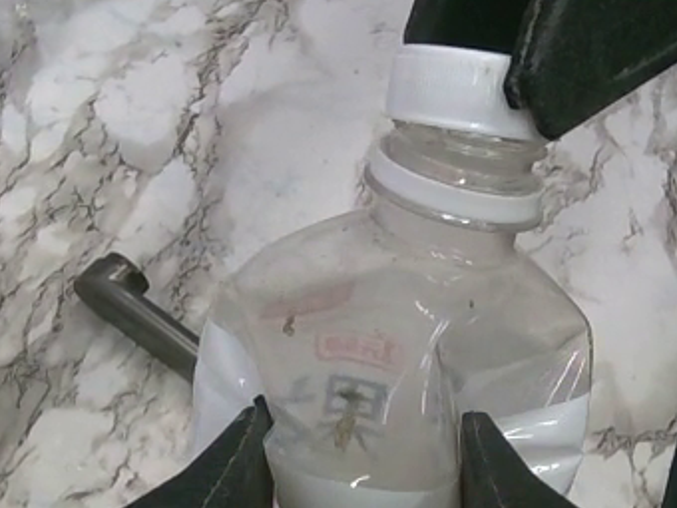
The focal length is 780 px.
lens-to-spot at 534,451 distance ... 147 mm
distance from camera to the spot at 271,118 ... 446 mm
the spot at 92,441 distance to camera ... 331 mm
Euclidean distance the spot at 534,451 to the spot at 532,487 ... 50 mm
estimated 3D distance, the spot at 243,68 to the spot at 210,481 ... 381 mm
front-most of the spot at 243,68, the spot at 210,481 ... the spot at 210,481
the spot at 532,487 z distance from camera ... 99 mm
